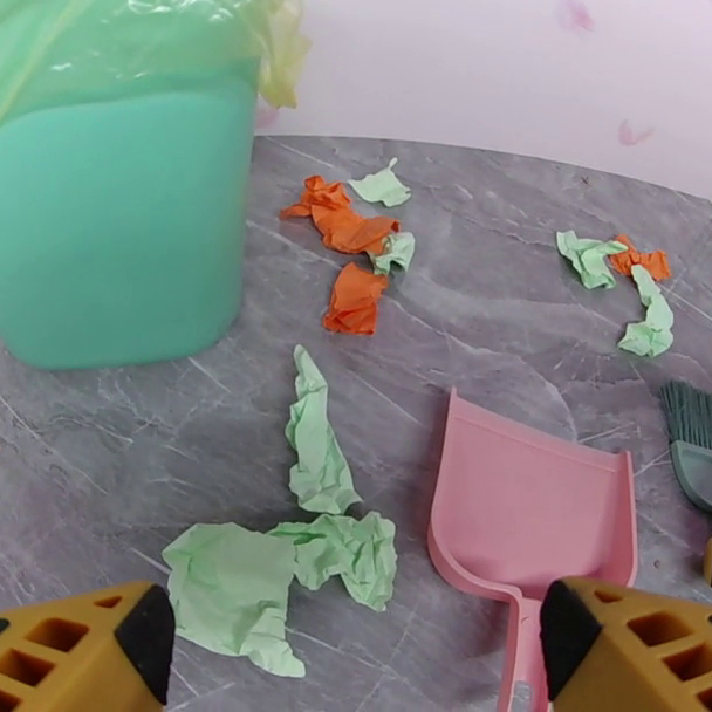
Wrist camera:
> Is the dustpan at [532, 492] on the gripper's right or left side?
The dustpan at [532, 492]? right.
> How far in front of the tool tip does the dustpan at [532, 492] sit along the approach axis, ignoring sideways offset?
16.4 cm ahead.
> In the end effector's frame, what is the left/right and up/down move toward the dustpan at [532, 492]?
Move the gripper 10.6 cm right and 12.0 cm down.
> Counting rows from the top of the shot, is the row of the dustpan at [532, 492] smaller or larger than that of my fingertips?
The row number is smaller for the dustpan at [532, 492].
